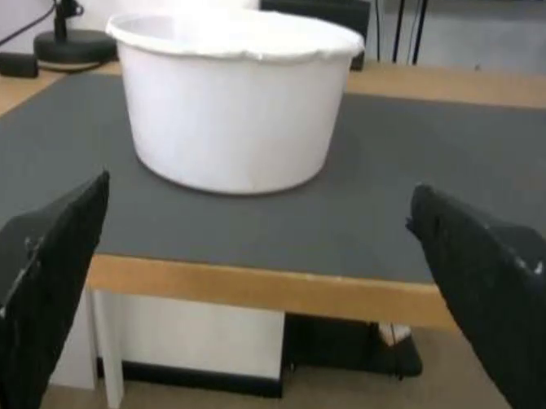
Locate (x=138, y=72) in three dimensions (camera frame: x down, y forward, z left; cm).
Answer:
(-7.9, 30.4, 10.7)

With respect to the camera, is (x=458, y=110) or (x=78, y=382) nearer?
(x=458, y=110)

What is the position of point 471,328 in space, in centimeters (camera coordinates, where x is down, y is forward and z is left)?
(2.3, 10.6, -4.9)

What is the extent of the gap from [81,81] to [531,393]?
0.60 meters

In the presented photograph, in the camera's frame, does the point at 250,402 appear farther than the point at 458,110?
Yes

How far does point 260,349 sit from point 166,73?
925 millimetres

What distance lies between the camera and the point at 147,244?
27.7cm

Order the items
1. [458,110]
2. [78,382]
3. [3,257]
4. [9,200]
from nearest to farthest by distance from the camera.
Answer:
[3,257] → [9,200] → [458,110] → [78,382]

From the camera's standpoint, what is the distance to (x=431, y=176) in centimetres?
40.8

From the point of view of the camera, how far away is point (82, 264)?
10.5cm

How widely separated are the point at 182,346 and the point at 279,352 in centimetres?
27.8

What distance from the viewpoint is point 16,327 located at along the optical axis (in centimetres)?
7.5

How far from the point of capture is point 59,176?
32.8 cm

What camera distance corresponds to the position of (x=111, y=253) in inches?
10.48

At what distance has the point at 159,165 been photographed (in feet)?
1.10

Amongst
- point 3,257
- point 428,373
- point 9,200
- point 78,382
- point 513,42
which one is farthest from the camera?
point 513,42

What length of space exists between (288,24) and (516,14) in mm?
3079

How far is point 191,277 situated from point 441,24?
3081mm

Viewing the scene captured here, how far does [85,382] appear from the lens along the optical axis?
1.11 m

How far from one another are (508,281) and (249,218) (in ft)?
0.77

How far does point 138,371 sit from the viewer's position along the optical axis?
1143 mm

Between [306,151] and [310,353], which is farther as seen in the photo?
[310,353]

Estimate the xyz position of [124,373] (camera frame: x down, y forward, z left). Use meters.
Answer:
(0.378, 1.142, 0.444)
